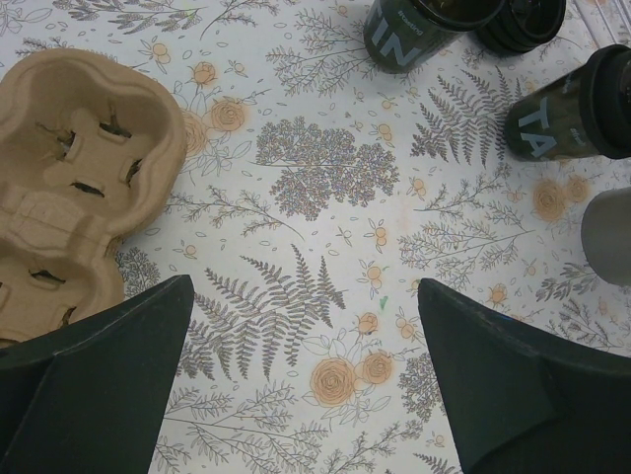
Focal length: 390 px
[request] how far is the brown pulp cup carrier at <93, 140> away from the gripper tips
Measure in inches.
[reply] 8.2 in
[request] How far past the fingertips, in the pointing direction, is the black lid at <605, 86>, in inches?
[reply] 7.5 in
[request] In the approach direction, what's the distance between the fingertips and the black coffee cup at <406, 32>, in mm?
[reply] 228 mm
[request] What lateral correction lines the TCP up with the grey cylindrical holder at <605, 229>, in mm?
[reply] 303 mm right
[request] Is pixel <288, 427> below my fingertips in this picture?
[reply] yes
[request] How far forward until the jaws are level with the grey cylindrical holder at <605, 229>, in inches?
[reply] 6.9 in
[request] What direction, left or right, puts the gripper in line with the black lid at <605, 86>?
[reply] right
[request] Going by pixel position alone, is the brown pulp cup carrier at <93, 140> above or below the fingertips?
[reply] above
